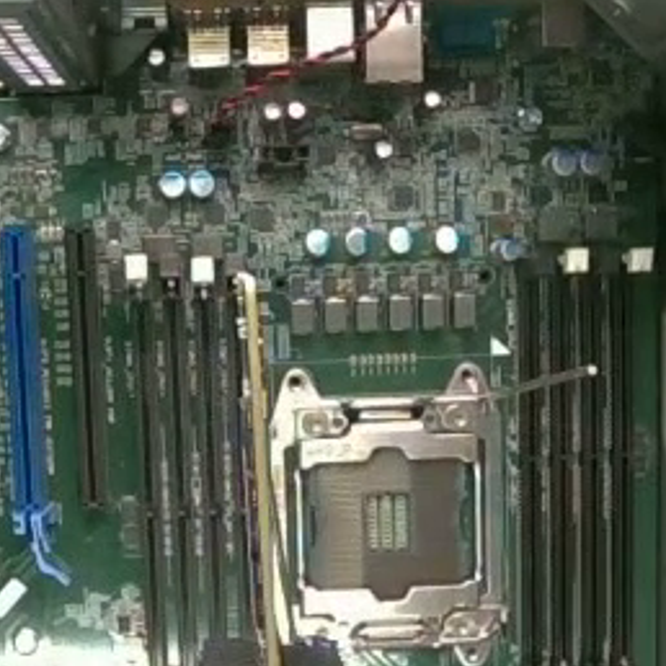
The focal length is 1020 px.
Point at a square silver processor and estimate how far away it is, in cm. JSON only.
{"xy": [385, 481], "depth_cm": 33.8}
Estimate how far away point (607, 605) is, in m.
0.345
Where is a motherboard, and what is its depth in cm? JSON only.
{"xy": [24, 295], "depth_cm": 32.4}
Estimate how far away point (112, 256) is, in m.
0.333
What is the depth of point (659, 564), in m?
0.343
